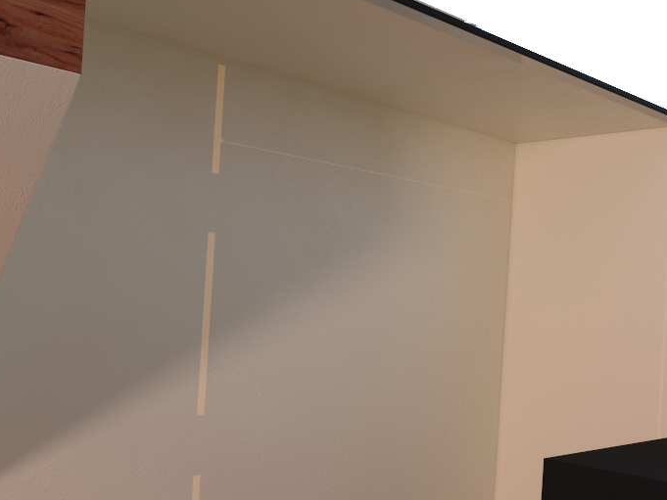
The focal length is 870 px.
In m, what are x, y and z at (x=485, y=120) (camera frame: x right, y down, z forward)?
(0.60, -0.51, 3.43)

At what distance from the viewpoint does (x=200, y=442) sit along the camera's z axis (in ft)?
8.88

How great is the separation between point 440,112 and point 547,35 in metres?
0.70

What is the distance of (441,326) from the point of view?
349 cm

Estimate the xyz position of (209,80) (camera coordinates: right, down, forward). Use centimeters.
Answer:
(-38, -52, 275)

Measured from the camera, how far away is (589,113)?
3206 mm

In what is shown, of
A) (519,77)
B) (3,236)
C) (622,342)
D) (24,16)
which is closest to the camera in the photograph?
(24,16)

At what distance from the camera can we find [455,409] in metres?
3.56

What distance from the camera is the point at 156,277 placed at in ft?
8.53

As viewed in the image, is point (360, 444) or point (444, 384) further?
point (444, 384)

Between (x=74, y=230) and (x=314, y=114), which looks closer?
(x=74, y=230)

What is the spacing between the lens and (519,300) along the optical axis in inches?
147

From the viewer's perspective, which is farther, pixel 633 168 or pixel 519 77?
pixel 633 168

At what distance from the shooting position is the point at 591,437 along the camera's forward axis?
3434 mm

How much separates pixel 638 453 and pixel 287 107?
1577 millimetres

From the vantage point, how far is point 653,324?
328cm

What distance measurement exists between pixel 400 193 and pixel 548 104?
64cm

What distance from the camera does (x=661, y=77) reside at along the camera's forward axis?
3194mm

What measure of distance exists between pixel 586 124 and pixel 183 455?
1971 millimetres

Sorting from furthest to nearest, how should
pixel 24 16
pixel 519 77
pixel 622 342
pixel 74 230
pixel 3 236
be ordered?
pixel 622 342 → pixel 519 77 → pixel 74 230 → pixel 3 236 → pixel 24 16

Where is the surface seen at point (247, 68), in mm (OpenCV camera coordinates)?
(-275, -583, 2854)

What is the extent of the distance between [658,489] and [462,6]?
1377 millimetres

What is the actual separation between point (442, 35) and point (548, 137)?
1.40 metres
